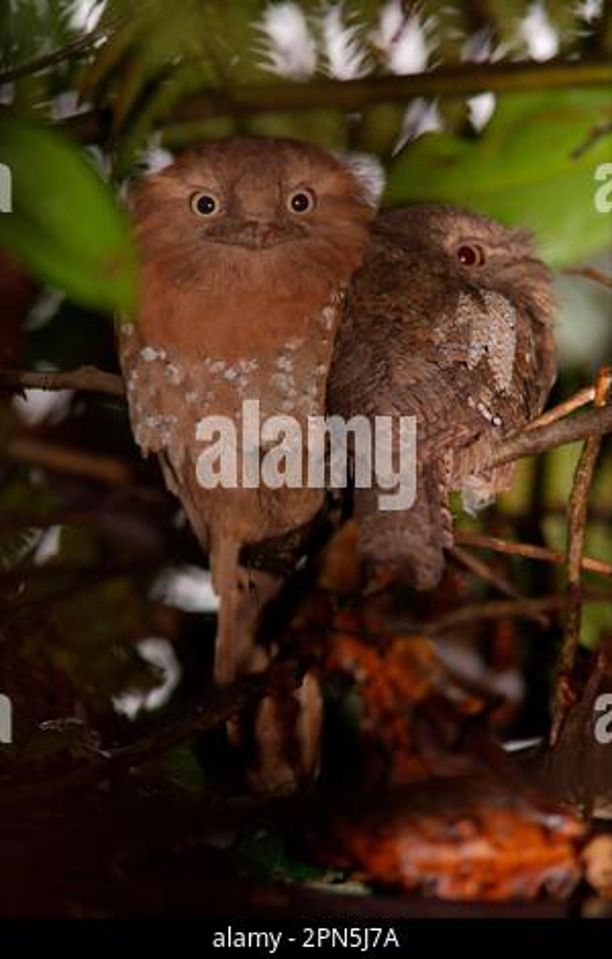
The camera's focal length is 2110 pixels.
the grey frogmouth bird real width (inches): 4.2
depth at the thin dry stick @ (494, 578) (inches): 42.5
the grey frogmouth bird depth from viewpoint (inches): 39.2
